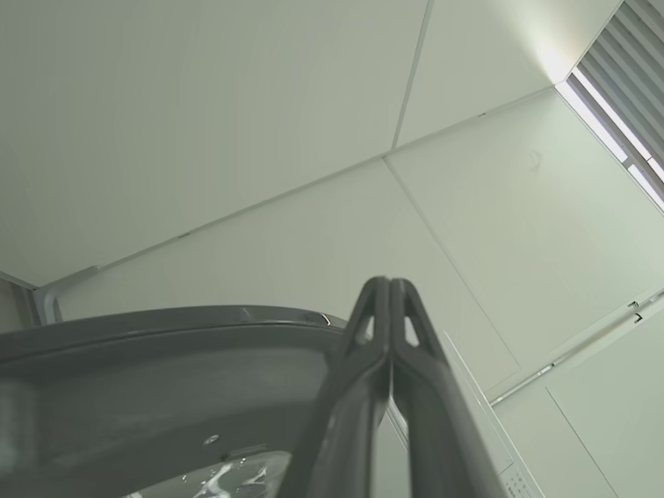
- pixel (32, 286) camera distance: 87 centimetres.
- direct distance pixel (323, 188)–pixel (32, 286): 60 centimetres.
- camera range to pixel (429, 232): 97 centimetres.
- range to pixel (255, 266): 94 centimetres.
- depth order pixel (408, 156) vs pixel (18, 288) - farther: Pixel (408, 156).
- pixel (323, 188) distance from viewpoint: 99 centimetres.
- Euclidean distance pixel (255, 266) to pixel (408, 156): 44 centimetres.
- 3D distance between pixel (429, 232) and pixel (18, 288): 81 centimetres.
